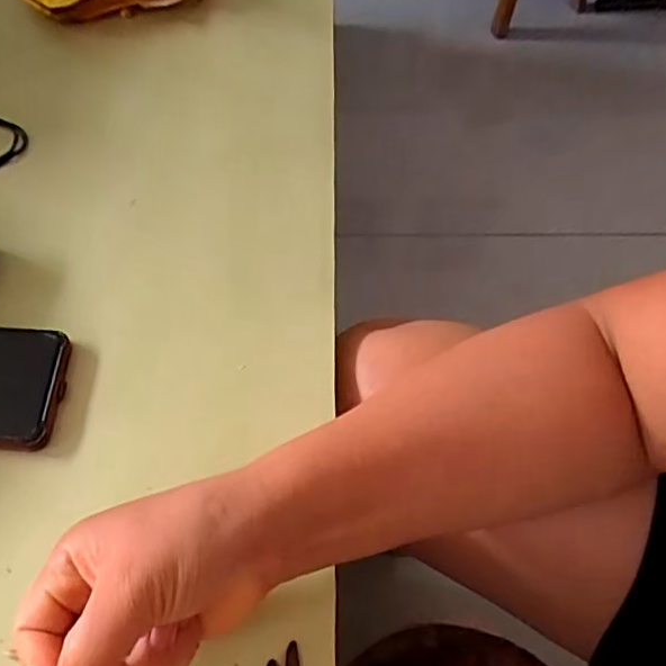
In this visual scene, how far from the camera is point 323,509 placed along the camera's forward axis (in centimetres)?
27.1

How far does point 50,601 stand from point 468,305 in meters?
1.031

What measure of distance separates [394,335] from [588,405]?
0.122 m

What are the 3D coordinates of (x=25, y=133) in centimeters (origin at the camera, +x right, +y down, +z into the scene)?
(-23.1, -14.9, 46.7)

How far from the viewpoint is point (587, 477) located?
1.070 ft

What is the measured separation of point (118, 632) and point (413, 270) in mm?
961

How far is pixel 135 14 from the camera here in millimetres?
539

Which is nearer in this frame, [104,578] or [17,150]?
[104,578]

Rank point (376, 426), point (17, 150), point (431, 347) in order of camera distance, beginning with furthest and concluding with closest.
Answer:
point (17, 150) > point (431, 347) > point (376, 426)

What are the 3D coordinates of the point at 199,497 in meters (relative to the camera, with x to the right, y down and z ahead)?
(-0.055, 0.068, 0.252)

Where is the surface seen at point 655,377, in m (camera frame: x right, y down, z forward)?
(0.142, 0.021, 0.302)

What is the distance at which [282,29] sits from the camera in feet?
1.818

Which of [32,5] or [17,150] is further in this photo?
[32,5]

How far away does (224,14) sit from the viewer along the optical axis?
0.540m

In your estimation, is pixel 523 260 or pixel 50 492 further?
pixel 523 260

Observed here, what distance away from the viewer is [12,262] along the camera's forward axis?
1.338ft

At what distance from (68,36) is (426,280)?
0.745m

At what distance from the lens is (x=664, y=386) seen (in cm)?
29.9

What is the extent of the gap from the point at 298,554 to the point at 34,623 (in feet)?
0.374

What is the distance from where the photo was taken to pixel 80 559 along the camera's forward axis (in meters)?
0.248

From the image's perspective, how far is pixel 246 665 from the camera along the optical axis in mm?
291

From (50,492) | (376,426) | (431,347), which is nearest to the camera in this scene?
(376,426)

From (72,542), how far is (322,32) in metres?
0.473
